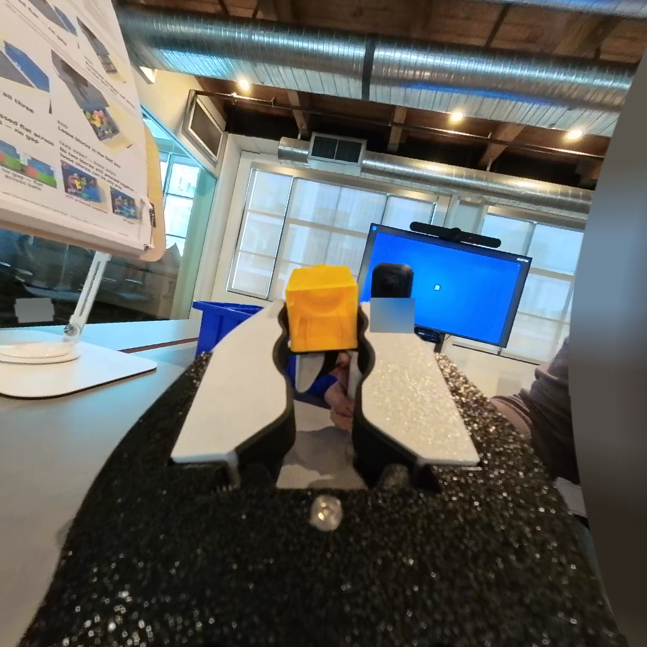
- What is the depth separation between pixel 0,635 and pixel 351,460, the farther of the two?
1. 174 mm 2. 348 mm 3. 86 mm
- 1
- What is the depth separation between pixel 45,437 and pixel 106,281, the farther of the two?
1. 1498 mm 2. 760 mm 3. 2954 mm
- 3
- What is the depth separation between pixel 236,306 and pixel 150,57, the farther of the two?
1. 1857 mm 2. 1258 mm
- 1
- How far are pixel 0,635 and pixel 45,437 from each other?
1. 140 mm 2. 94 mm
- 1
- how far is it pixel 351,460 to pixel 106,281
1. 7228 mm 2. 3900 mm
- 2
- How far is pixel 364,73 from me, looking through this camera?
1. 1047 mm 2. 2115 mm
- 2
